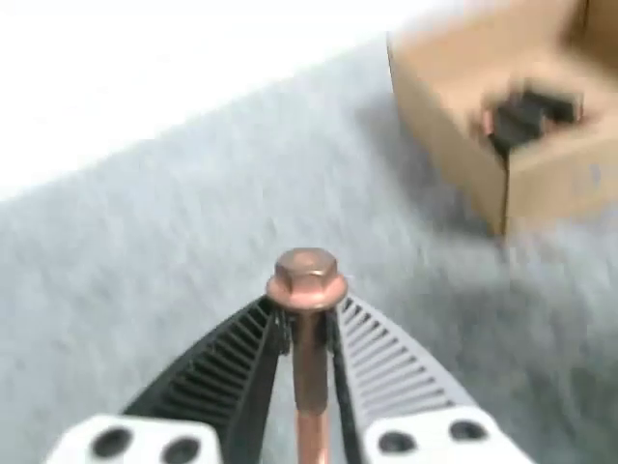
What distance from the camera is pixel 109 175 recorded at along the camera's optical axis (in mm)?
375

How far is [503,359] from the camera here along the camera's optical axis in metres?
0.192

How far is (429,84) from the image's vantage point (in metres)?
0.327

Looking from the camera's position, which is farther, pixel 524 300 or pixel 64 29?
pixel 64 29

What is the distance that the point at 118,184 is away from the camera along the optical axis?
0.363 metres

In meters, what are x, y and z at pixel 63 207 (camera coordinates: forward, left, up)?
(0.359, 0.202, 0.021)

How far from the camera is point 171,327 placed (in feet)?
0.816

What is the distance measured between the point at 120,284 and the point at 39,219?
128mm

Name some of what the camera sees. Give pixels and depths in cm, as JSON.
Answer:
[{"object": "copper bolt", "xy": [306, 282], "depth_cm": 11.3}]

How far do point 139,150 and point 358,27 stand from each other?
9.71 inches

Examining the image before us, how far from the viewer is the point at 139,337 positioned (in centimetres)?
24.9

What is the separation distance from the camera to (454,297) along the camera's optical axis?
219 millimetres

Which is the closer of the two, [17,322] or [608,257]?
[608,257]

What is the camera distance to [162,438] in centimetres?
7.2

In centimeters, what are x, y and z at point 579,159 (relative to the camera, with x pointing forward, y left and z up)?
(20.3, -12.5, 3.4)

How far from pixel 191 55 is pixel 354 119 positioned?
170mm

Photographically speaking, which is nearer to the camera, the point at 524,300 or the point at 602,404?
the point at 602,404

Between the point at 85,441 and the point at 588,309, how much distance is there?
20.7cm
